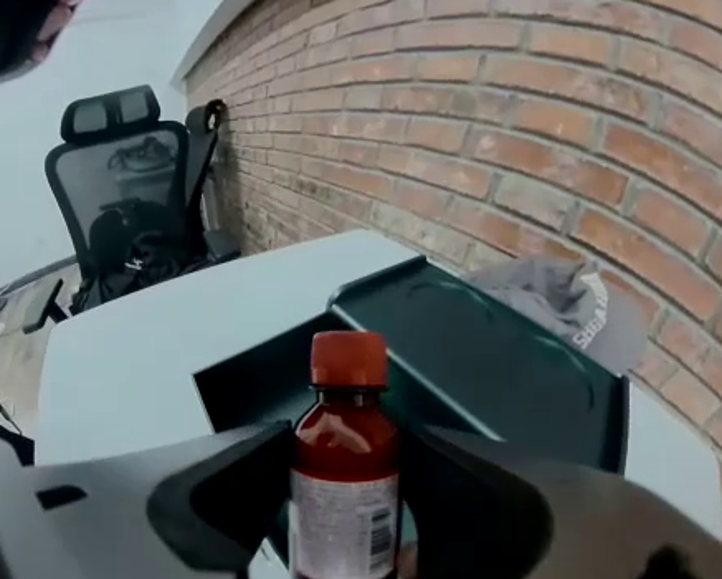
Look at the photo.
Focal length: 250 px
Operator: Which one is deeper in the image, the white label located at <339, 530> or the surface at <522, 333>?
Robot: The surface at <522, 333>.
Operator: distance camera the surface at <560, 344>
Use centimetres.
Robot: About 18.9 cm.
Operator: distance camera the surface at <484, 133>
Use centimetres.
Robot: About 32.7 cm.
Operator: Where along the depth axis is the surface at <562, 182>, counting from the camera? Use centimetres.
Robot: About 27.4 cm.
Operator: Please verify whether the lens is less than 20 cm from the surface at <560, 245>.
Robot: No.
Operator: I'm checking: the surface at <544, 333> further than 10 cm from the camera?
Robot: Yes.
